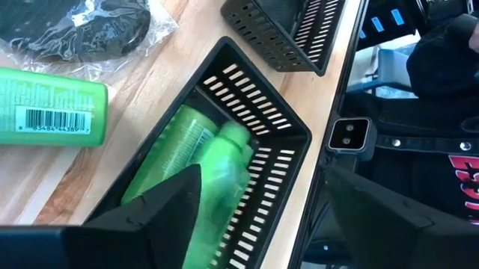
Q: The bright green bottle at column 221, row 161: still ahead of the fingertips after they advance 4 in in the direction they face?
A: No.
Q: Give me the side offset to the bright green bottle at column 221, row 161, measured from the fingertips. In inches, please. Answer in a sentence.
A: Taken left-right from the claw, the bright green bottle at column 221, row 161 is located 0.9 in left.
